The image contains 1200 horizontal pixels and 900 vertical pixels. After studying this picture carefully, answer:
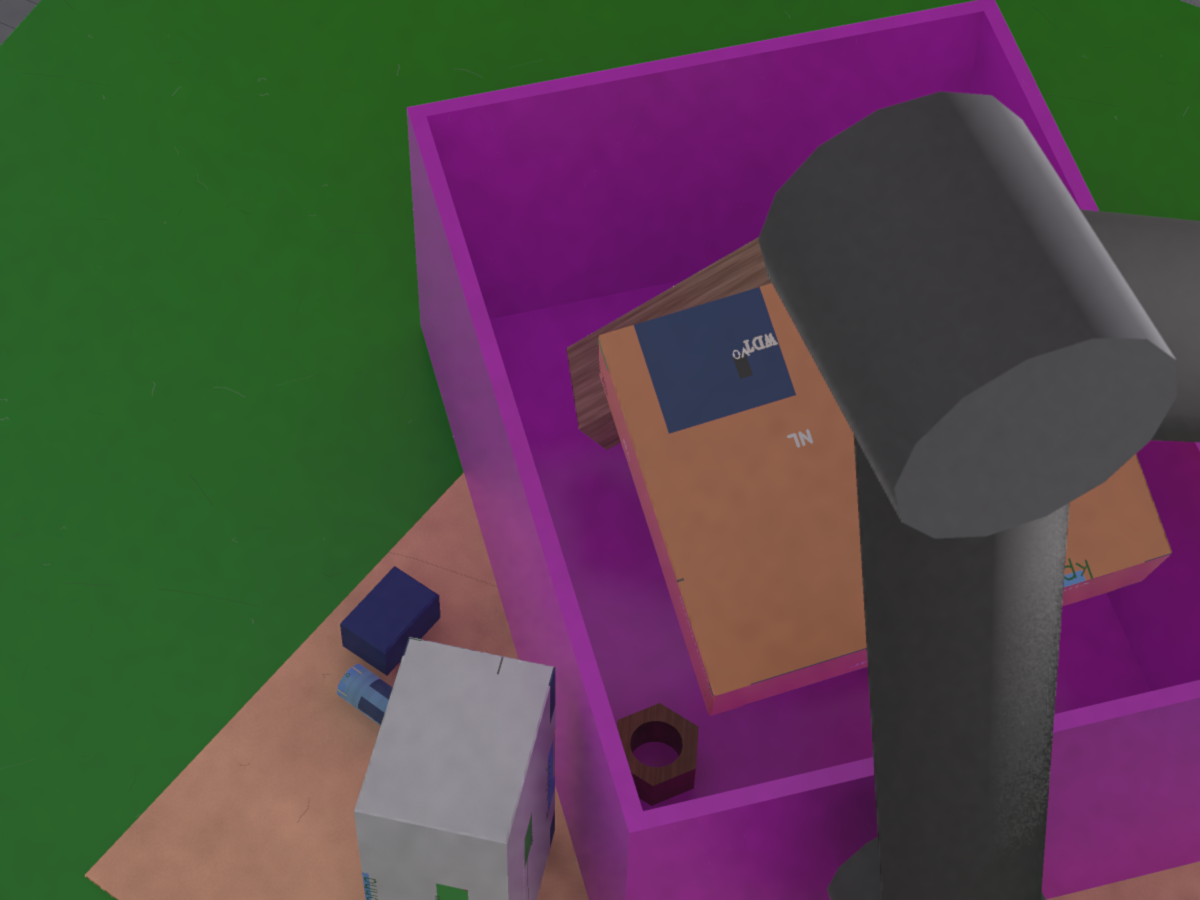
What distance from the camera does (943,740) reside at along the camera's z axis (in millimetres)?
806

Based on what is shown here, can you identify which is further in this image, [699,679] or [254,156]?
[254,156]

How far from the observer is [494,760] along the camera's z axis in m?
1.08

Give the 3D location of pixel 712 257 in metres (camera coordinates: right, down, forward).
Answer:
(0.060, -0.103, 1.408)

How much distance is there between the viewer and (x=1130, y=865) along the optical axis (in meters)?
1.21

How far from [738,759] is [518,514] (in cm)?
17.6

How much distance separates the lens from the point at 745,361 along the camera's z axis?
3.642 feet

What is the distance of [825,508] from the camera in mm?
1095

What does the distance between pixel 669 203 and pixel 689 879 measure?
1.341ft

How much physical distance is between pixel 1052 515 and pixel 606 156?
64.0cm

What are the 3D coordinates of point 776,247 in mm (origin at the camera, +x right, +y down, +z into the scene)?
(45, -52, 669)

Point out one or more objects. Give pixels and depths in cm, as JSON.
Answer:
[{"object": "nut", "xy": [667, 733], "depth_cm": 124.5}]

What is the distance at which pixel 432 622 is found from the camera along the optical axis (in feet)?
4.23

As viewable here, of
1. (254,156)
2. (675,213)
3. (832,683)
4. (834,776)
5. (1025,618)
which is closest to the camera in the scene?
(1025,618)

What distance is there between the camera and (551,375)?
137.9 cm

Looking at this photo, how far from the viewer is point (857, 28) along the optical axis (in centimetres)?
129.7

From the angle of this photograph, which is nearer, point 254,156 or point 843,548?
point 843,548

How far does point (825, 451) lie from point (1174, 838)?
261mm
